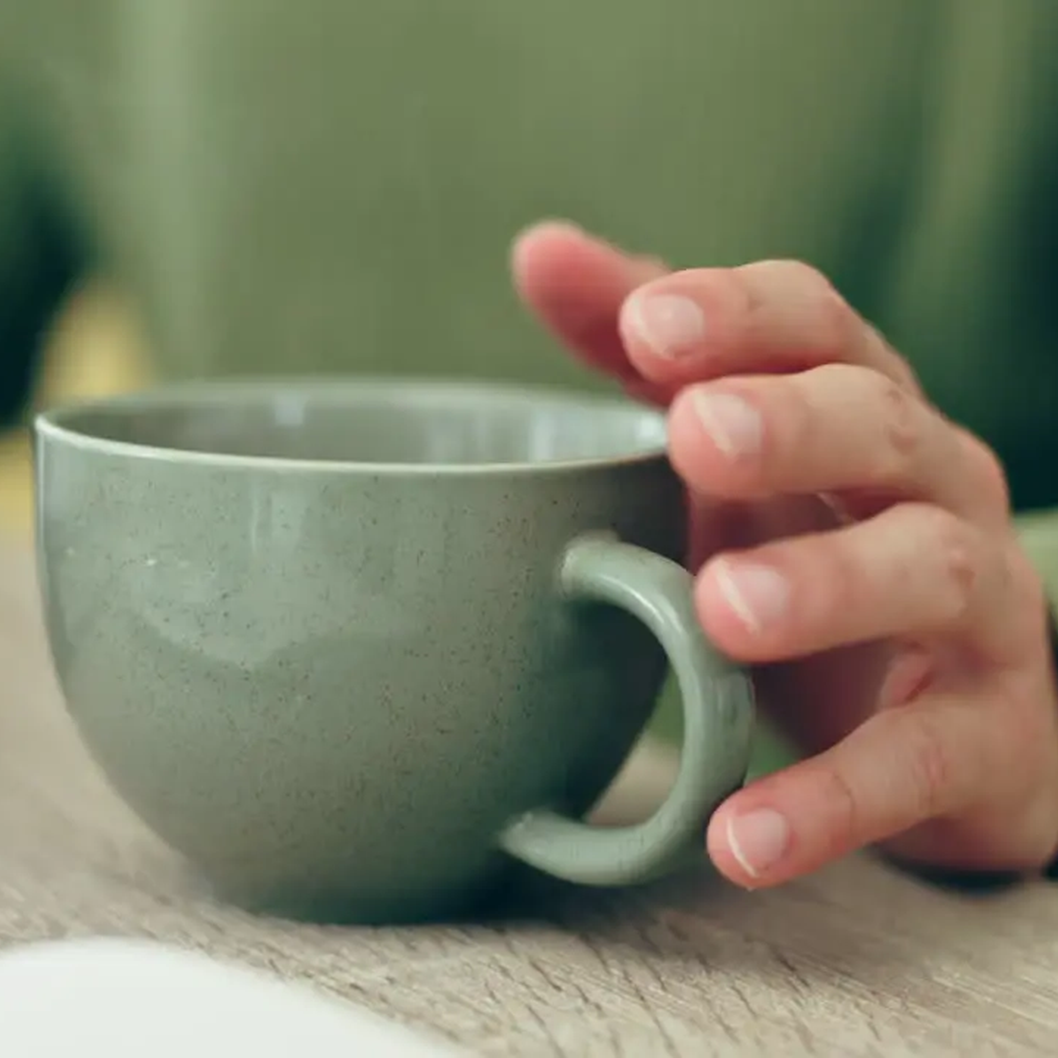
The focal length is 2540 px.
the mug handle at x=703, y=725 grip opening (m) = 0.04
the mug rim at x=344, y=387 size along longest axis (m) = 0.11
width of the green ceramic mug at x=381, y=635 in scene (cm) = 11
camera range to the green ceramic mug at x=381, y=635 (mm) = 370
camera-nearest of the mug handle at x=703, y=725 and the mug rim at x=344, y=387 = mug handle
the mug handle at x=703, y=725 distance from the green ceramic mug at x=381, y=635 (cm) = 5
